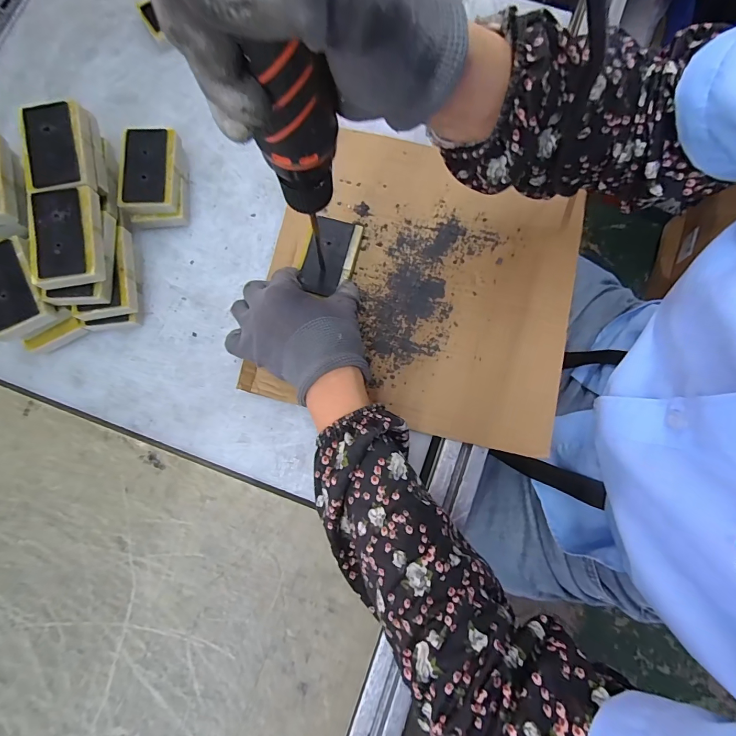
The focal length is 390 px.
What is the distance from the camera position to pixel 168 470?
14.02 inches

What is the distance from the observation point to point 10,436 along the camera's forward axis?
362 millimetres

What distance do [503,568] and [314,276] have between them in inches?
16.03

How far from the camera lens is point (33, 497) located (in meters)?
0.35

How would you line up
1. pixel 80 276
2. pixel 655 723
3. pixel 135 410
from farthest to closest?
1. pixel 135 410
2. pixel 80 276
3. pixel 655 723

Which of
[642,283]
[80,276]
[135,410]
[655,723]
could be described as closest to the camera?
[655,723]

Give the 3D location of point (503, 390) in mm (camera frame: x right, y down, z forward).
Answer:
(125, 21, 359)

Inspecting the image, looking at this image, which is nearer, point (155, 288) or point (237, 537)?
point (237, 537)

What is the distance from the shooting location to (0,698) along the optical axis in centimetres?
32.6

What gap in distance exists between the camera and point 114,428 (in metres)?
0.36

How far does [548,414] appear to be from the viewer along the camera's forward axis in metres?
0.35

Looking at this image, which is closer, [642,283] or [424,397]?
[424,397]

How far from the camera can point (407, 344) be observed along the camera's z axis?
1.223 ft

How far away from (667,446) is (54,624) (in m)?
0.49

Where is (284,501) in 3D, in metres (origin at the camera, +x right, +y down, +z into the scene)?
(-0.075, 0.120, 0.350)

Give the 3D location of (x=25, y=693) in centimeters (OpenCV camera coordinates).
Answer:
(-28.7, 27.3, 32.6)

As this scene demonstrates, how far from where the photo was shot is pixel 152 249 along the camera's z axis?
0.39m

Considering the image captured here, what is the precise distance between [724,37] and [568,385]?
0.31 m

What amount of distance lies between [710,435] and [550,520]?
0.25 metres

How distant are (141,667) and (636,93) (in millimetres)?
556

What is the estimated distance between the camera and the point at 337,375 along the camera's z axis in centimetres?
28.4

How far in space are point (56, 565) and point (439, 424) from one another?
1.190 feet
